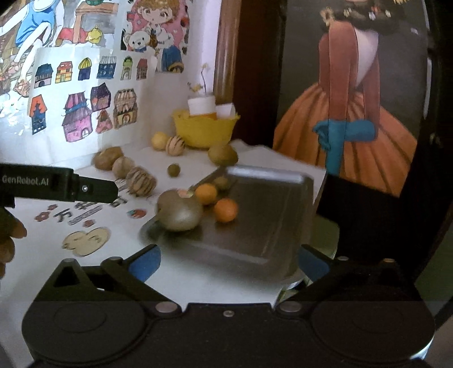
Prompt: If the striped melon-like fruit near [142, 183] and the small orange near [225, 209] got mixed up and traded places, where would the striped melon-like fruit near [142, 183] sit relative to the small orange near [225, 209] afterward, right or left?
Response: Right.

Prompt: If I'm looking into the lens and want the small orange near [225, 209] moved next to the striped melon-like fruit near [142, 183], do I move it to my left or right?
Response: Right.

